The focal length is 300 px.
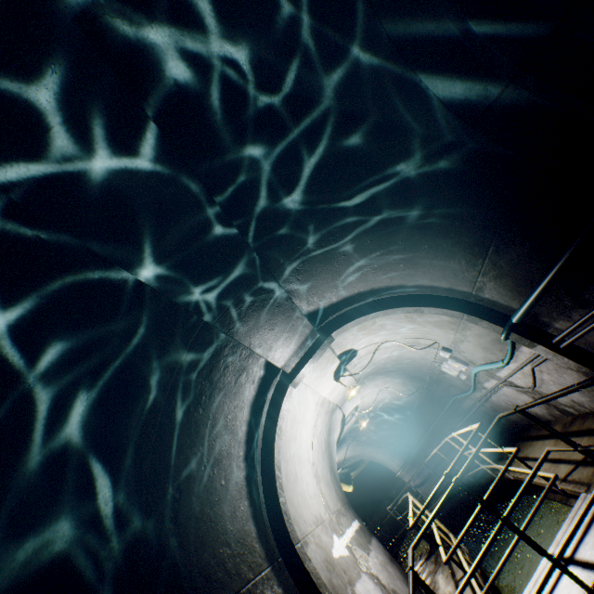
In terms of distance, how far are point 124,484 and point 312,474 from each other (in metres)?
5.05

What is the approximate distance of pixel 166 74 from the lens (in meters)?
1.72

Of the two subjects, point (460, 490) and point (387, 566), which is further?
point (460, 490)

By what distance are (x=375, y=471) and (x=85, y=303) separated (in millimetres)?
25263

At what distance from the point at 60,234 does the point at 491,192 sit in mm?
3323

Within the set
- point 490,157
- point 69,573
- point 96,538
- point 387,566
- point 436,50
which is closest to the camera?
point 69,573

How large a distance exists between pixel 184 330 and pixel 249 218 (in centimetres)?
123

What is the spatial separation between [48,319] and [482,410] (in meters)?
10.0

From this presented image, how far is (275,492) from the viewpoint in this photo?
415 centimetres

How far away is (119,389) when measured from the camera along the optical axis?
2312 millimetres

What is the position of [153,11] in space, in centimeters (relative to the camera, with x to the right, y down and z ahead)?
(-75, -150, 156)

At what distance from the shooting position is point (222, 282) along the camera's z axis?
2770mm

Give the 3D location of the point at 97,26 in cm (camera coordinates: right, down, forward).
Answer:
(-98, -133, 146)

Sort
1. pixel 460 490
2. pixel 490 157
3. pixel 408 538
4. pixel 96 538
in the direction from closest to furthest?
1. pixel 96 538
2. pixel 490 157
3. pixel 460 490
4. pixel 408 538

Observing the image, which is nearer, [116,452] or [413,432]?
[116,452]

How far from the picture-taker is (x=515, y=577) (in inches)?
235

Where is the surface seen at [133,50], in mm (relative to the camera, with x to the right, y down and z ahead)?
(-870, -1309, 1577)

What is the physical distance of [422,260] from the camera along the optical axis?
12.7 feet

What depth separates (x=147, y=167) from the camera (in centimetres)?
183

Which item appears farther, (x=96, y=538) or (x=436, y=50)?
(x=436, y=50)

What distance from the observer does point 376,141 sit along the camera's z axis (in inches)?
95.5

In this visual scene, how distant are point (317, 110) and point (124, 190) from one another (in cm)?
144

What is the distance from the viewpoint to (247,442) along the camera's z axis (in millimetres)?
4109
